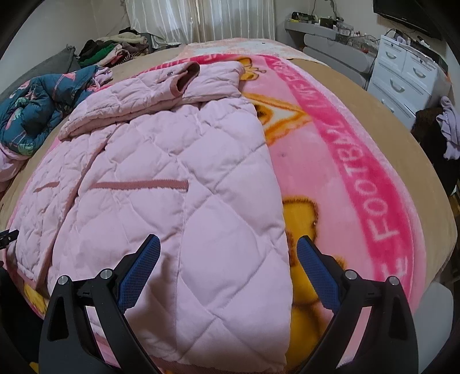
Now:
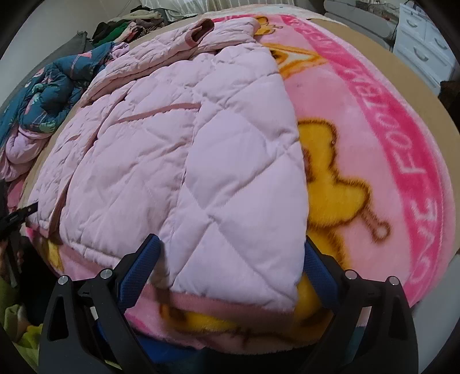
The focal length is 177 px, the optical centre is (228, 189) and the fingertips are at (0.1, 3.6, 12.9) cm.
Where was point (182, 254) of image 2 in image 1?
[189, 340]
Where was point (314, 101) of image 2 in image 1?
[298, 176]
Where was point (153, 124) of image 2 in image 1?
[140, 204]
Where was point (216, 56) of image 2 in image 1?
[200, 111]
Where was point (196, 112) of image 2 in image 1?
[184, 193]
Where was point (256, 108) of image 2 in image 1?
[246, 200]
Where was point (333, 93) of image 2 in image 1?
[316, 164]
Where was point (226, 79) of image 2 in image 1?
[214, 155]
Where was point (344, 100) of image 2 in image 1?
[327, 171]
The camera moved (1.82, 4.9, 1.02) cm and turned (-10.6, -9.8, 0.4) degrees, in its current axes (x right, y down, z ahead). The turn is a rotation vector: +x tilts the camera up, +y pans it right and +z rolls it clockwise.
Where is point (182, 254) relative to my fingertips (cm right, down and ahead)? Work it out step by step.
Same point in image 1: (189, 340)
Lens distortion: too large to triangulate
Depth by eye: about 9.6 cm
Right of the camera: about -2.7 cm
Down from the camera: about 3.8 cm
Offset = (right, down, depth) - fingertips = (-2.7, 3.8, 9.6) - (0.1, 3.6, 12.9) = (-2.8, 0.2, -3.3) cm
If I closed now, would that point be between the fingertips? maybe
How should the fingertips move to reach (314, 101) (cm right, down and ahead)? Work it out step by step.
Same point in image 1: (298, 176)
Lens distortion: too large to triangulate
Depth by eye: about 17.0 cm
Right of the camera: about 10.0 cm
Down from the camera: about -10.1 cm
Offset = (right, down, depth) - fingertips = (10.0, -10.1, 17.0) - (0.1, 3.6, 12.9) = (9.9, -13.7, 4.1) cm
If I closed now, would that point be between the fingertips? no
